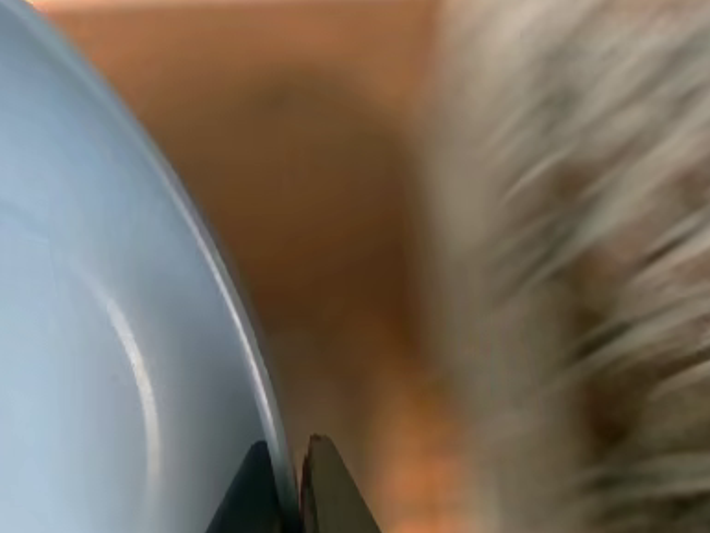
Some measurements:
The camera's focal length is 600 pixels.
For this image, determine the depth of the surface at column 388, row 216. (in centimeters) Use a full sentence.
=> The surface at column 388, row 216 appears at a camera distance of 34.5 centimeters.
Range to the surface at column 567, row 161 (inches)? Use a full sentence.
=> The surface at column 567, row 161 is at a depth of 13.3 inches.
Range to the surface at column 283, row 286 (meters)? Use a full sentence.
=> The z-distance from the camera to the surface at column 283, row 286 is 0.324 meters.
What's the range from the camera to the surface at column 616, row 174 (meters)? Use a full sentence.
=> In camera coordinates, the surface at column 616, row 174 has a depth of 0.332 meters.
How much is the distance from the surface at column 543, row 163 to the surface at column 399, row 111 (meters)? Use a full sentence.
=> Measured in 3D, the distance from the surface at column 543, row 163 to the surface at column 399, row 111 is 0.093 meters.
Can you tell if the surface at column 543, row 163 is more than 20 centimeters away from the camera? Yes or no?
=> Yes.
